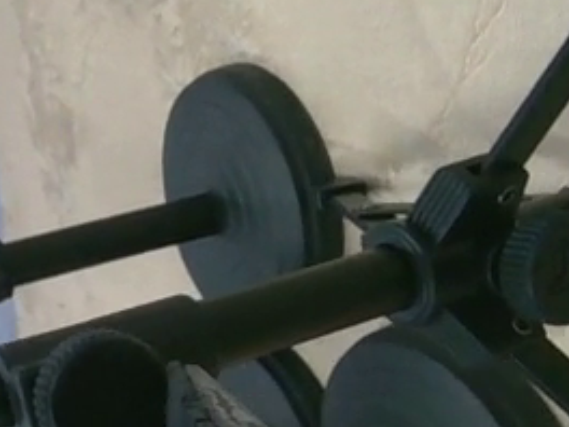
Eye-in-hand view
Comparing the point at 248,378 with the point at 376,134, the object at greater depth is the point at 248,378.
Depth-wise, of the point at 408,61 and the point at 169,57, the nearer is the point at 408,61.
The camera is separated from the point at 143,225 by 36.0 centimetres.
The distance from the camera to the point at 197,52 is 39.8 centimetres.
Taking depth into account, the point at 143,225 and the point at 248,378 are 8.1 centimetres apart.
